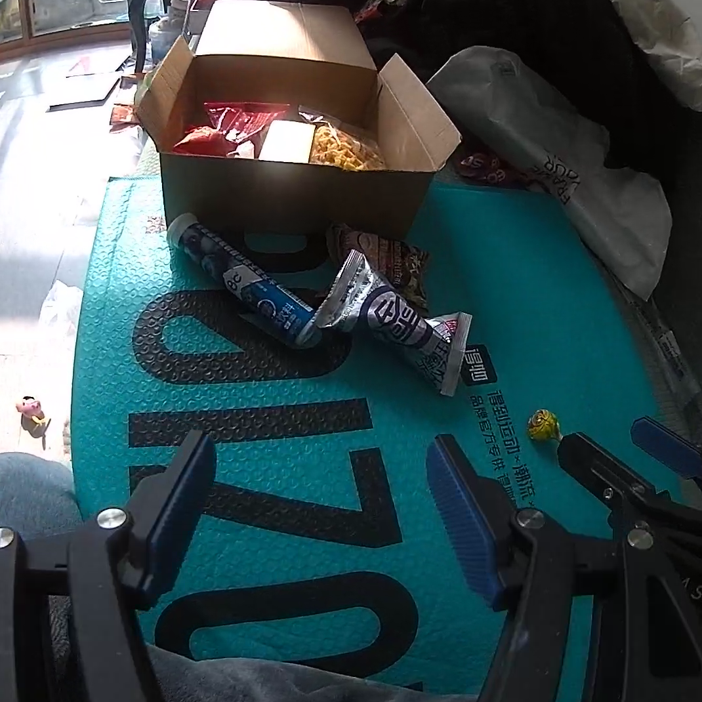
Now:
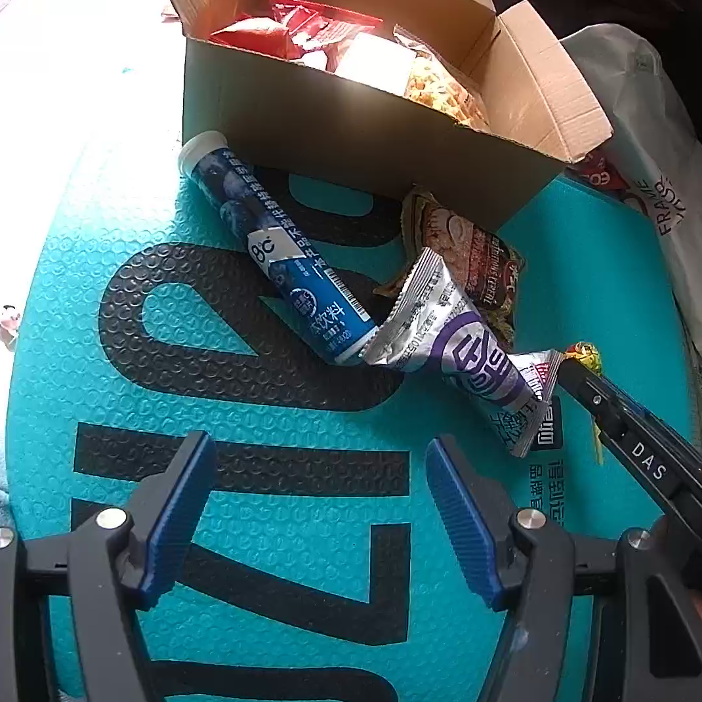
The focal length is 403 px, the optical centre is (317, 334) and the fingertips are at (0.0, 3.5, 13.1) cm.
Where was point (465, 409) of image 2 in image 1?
[400, 360]
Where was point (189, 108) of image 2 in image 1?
[167, 201]
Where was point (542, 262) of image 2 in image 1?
[447, 252]
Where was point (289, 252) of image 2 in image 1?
[251, 279]
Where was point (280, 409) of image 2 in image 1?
[267, 382]
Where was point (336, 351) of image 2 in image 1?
[295, 334]
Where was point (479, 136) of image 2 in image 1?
[372, 174]
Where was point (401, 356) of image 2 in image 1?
[340, 319]
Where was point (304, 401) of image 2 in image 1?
[282, 374]
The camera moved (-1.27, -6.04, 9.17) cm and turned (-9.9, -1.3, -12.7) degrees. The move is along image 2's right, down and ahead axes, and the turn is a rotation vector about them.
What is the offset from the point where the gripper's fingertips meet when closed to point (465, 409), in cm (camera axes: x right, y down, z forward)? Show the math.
In image 1: (400, 360)
Lens distortion: small
Corrected for the turn = (400, 360) rotated by (9.9, 1.3, 12.7) degrees = (409, 309)
Shift in y = 309 - 409 = -100 px
Pixels from centre = 309 - 334 = -25 px
Depth = (focal length * move down - pixels from centre * move ahead) / shift = (403 * (-6.04) - (-25) * 9.17) / (-100) = (-2434.12 - (-229.25)) / (-100) = -2204.87 / (-100) = 22.0 cm
Right of the camera ≈ 8.6 cm
Down from the camera ≈ 4.4 cm
Offset = (right, down, depth) - fingertips = (8.6, 4.4, 22.0) - (0.0, 3.5, 13.1) = (8.6, 0.9, 8.9) cm
Between the fingers? no
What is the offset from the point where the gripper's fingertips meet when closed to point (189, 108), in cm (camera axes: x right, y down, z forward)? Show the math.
In image 1: (167, 201)
Lens distortion: too large to triangulate
Depth ≈ 19.2 cm
Right of the camera ≈ -7.2 cm
Down from the camera ≈ -12.7 cm
Offset = (right, down, depth) - fingertips = (-7.2, -12.7, 19.2) - (0.0, 3.5, 13.1) = (-7.2, -16.2, 6.1) cm
Between the fingers? no
